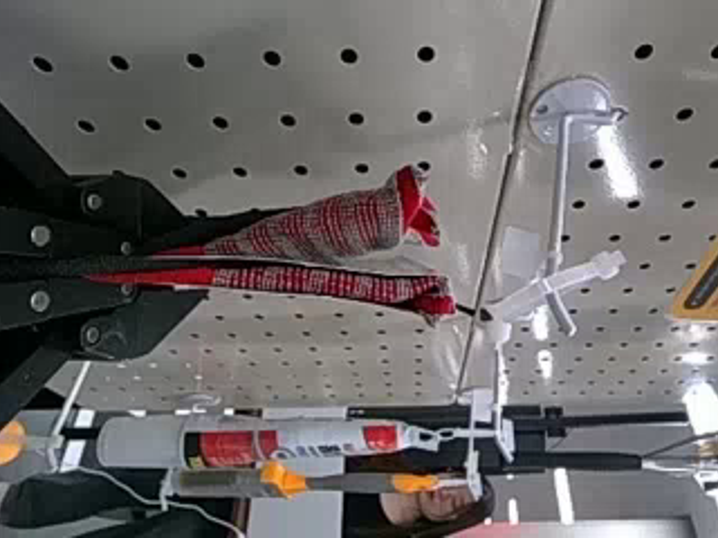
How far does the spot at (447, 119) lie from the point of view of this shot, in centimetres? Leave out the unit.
20.6
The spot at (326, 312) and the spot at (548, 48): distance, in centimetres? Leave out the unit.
23.0
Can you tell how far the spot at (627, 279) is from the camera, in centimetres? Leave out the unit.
30.0
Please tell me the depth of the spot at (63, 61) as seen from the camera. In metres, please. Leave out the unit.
0.193
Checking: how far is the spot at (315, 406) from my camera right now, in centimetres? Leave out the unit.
52.8
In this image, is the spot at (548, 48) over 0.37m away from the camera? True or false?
false
